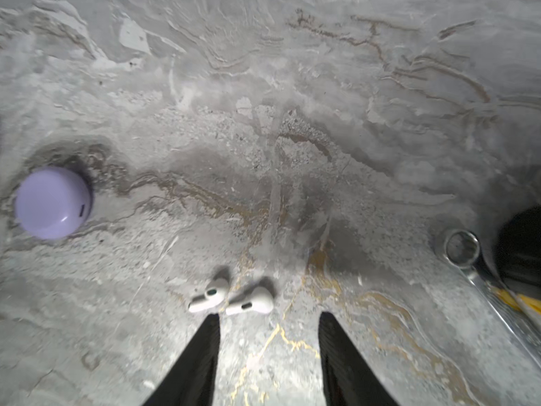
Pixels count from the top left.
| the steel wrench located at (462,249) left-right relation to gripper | right |
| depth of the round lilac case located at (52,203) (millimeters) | 163 |
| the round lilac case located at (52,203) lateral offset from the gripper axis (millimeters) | left 150 |
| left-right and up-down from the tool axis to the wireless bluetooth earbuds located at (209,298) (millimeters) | left 36, down 34 |
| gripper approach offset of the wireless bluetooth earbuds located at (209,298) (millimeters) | 43 |
